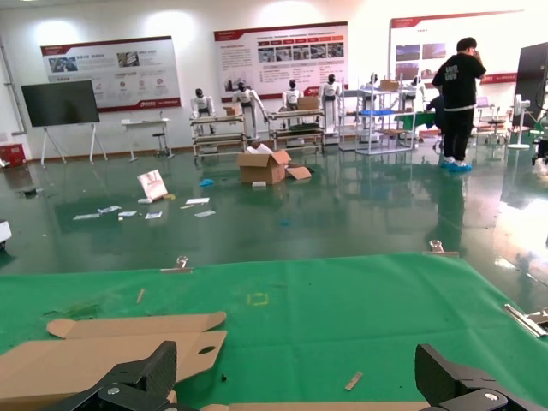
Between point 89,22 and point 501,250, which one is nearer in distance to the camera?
point 501,250

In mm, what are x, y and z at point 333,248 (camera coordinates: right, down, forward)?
(447, 319, 2609)

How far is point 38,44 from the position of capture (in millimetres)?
5944

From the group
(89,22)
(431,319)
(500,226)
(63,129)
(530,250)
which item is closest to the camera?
(431,319)

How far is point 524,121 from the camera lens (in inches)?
233.98

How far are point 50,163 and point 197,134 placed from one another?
3.329m

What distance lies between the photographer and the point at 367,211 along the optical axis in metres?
3.363

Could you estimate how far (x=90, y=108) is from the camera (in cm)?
639.7

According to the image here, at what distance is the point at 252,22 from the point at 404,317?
255.46 inches

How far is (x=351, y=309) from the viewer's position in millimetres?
582

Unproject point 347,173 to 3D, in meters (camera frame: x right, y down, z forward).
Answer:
(1.039, -0.500, 4.894)

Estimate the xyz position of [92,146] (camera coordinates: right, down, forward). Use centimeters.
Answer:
(-358.6, -119.3, 653.0)

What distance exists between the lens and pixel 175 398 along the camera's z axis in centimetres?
37.2

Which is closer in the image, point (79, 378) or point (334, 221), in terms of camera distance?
point (79, 378)

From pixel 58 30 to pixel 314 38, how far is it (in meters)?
4.565

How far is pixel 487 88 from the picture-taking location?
597.6 centimetres

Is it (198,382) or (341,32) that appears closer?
(198,382)

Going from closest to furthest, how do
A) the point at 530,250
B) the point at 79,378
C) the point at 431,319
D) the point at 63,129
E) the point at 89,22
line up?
the point at 79,378 < the point at 431,319 < the point at 530,250 < the point at 89,22 < the point at 63,129

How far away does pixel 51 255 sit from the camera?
108.16 inches

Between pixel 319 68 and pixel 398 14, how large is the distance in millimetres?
1632

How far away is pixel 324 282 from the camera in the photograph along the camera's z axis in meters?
0.672

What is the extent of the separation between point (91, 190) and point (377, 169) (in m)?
4.147

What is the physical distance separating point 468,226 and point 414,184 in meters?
1.401
